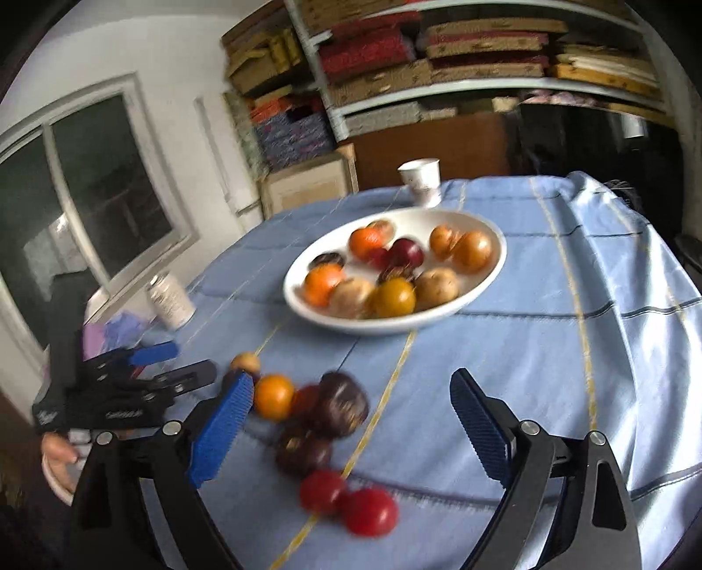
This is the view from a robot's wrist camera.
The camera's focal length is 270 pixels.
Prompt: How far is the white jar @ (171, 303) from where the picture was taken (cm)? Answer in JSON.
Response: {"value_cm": 37.1}

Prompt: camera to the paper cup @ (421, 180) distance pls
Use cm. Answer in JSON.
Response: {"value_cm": 45.4}

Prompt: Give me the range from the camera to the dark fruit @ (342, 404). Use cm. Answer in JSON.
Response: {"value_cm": 16.4}

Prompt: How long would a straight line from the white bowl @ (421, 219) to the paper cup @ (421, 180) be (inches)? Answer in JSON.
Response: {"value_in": 5.0}

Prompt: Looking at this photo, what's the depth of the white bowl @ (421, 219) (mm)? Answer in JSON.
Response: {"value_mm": 381}

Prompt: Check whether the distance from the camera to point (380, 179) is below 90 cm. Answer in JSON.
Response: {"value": false}

